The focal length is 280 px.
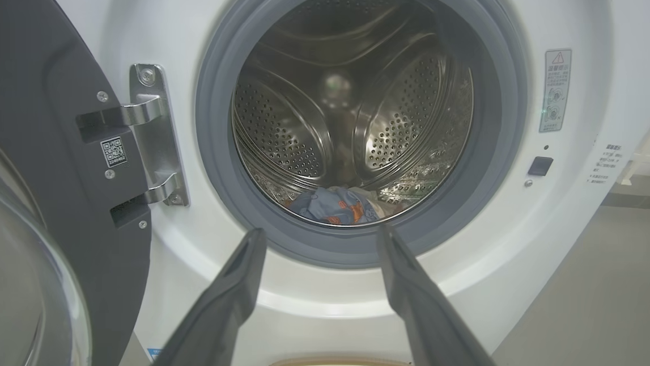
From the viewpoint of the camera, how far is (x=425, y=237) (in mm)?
332

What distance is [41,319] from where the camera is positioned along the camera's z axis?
16.6 centimetres

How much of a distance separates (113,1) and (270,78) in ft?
1.121

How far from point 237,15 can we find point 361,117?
1.196 ft

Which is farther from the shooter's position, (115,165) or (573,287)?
(573,287)

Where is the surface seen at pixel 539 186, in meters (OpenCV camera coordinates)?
(0.240, 0.005, 0.297)

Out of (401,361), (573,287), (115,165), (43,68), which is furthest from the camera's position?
(573,287)

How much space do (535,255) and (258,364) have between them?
0.420 m

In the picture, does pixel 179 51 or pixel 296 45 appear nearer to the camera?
pixel 179 51

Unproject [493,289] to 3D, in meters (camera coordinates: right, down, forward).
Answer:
(0.225, 0.142, 0.358)

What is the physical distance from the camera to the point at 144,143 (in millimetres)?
233

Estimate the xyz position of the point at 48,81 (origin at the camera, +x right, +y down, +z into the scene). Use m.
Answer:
(-0.153, -0.056, 0.146)

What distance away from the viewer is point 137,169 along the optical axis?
219 millimetres

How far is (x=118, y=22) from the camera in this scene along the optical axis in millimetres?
191

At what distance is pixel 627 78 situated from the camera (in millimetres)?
223

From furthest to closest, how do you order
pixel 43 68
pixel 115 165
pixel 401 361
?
pixel 401 361 → pixel 115 165 → pixel 43 68

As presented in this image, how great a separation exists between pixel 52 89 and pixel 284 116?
41.5 cm

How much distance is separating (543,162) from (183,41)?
359 mm

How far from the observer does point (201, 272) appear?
12.84 inches

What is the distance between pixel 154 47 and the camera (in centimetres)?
21.0

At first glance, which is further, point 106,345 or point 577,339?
point 577,339

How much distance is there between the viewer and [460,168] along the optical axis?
32.4 cm

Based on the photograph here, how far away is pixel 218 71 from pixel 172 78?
0.128ft
